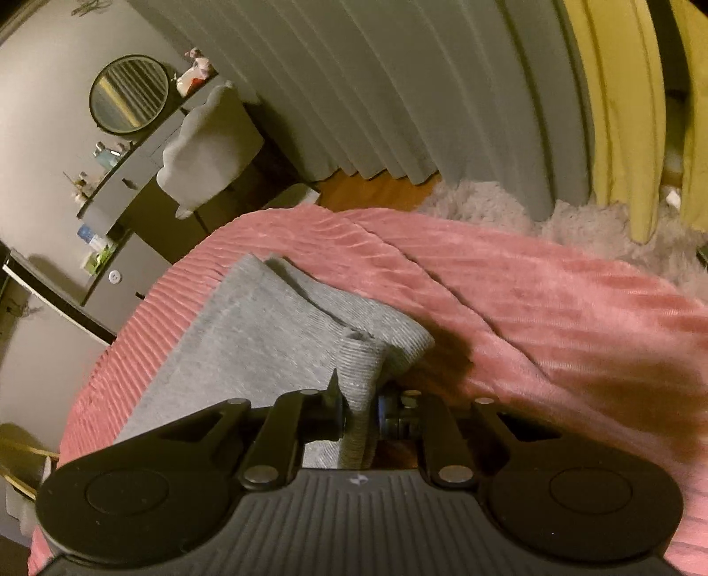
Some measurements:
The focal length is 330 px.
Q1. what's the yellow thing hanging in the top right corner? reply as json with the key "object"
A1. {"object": "curtain"}

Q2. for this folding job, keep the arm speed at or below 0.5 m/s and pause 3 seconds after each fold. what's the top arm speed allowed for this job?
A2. the top arm speed is 0.5 m/s.

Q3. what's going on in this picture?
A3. a black gripper is holding a piece of grey fabric over a bed with a ribbed pinkish-red cover, with a dressing table and grey and yellow curtains in the background.

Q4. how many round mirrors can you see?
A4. there is one round mirror.

Q5. Judge whether the point located at (266, 328) lies more than 20 centimetres away from the camera. Yes or no?
A5. yes

